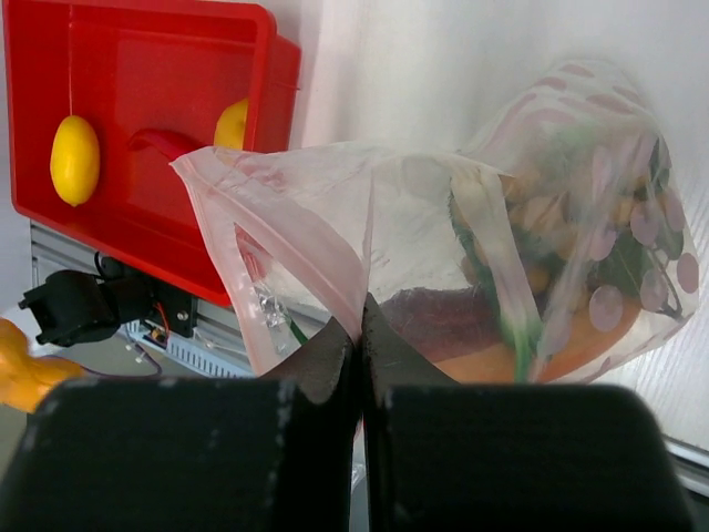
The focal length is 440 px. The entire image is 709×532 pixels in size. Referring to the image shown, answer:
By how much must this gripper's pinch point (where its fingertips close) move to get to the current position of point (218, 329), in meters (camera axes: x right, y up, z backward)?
(-0.169, -0.086, -0.418)

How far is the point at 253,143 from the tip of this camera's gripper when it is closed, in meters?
0.28

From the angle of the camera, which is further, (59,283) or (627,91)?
(59,283)

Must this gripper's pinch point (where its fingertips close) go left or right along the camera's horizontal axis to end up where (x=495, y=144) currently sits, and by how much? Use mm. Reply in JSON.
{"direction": "right", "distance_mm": 138}

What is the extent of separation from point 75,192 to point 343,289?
0.57 m

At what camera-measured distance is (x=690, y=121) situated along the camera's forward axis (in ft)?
1.05

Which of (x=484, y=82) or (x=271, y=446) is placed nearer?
(x=271, y=446)

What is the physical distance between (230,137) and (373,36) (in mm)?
175

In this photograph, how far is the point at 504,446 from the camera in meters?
0.03

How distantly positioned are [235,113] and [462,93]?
0.718ft

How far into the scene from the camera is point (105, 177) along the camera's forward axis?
0.60m

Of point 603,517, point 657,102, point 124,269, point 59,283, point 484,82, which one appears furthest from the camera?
point 124,269

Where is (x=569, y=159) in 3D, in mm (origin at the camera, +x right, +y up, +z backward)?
(199, 82, -376)

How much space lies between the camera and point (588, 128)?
365 mm

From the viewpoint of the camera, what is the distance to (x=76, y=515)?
2.8 centimetres

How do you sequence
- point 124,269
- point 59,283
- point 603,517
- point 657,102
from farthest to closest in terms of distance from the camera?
point 124,269 > point 59,283 > point 657,102 > point 603,517

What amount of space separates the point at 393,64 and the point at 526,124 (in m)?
0.14

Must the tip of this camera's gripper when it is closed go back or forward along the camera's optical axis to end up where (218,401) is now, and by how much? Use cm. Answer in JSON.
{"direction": "back", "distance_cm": 11.6}

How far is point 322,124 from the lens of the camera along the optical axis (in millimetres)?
466

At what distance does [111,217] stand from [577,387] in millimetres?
655

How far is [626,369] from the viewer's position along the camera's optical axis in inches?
13.90

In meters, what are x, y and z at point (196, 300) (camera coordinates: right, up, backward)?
(-0.202, -0.065, -0.576)

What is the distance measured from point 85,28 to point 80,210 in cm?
23.7

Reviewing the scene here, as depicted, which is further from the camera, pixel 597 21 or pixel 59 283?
pixel 59 283

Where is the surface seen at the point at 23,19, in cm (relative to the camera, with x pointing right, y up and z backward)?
(-39.0, 27.9, -53.0)

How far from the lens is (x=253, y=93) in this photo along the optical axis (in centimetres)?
38.7

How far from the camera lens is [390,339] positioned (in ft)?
0.36
